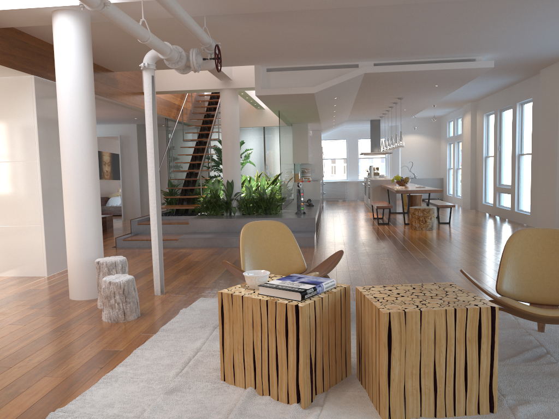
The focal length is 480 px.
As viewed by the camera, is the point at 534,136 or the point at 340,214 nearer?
the point at 534,136

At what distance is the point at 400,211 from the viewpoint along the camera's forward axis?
12.3 metres

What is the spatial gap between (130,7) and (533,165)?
7491 millimetres

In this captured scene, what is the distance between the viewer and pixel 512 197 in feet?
32.0

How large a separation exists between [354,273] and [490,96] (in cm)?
768

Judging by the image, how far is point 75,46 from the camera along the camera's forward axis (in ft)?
14.2

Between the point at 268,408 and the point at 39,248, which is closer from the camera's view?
the point at 268,408

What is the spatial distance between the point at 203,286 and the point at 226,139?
4073 millimetres

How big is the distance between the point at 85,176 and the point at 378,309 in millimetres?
3212

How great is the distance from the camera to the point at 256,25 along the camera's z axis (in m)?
5.20

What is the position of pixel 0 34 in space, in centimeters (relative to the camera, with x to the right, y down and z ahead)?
(-279, -175, 484)

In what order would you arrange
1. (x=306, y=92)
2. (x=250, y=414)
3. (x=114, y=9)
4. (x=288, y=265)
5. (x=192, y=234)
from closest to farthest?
(x=250, y=414)
(x=114, y=9)
(x=288, y=265)
(x=306, y=92)
(x=192, y=234)

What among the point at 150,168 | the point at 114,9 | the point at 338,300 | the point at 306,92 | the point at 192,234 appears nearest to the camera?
the point at 338,300

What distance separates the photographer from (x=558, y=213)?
7624 millimetres

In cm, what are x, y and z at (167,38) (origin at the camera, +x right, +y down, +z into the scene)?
(-130, -198, 560)

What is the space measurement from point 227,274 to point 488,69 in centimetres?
476

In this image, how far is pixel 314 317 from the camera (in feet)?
7.89

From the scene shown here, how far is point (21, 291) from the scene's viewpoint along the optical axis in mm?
4910

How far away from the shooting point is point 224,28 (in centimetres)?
527

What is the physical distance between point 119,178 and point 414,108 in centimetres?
737

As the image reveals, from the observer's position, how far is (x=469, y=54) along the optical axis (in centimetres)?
683

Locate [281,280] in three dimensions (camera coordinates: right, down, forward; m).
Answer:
(0.01, 0.39, 2.64)

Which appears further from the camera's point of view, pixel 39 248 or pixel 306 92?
pixel 306 92
